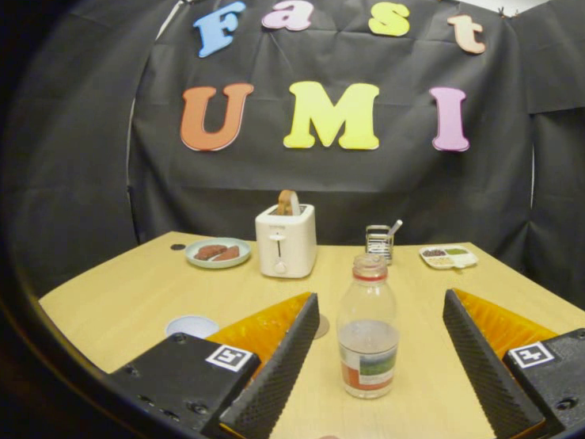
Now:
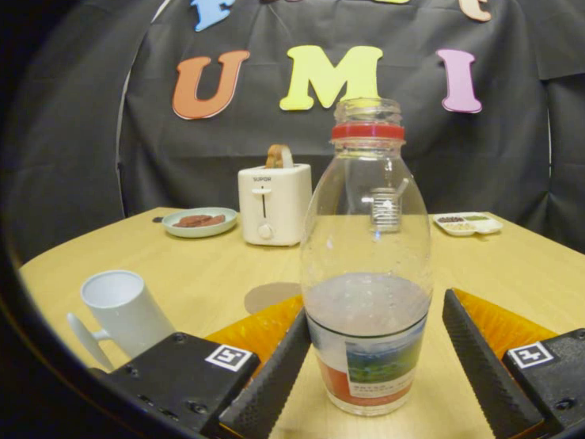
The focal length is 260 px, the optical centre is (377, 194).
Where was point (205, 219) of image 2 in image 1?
[221, 249]
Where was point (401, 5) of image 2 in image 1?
[399, 37]
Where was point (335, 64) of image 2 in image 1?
[334, 102]
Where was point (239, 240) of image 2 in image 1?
[255, 272]
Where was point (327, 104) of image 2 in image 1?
[327, 143]
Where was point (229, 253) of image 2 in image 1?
[248, 285]
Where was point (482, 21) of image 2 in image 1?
[476, 54]
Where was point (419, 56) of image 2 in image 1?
[413, 94]
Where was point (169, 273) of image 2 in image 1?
[203, 304]
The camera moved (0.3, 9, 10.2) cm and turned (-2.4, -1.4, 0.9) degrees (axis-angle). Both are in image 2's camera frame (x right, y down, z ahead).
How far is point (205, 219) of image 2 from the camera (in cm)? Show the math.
Same point in image 1: (221, 249)
Lens distortion: too large to triangulate
Estimated depth ~ 53.7 cm
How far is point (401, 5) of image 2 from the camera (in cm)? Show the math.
Same point in image 1: (399, 37)
Lens distortion: too large to triangulate
Estimated depth ~ 78.9 cm
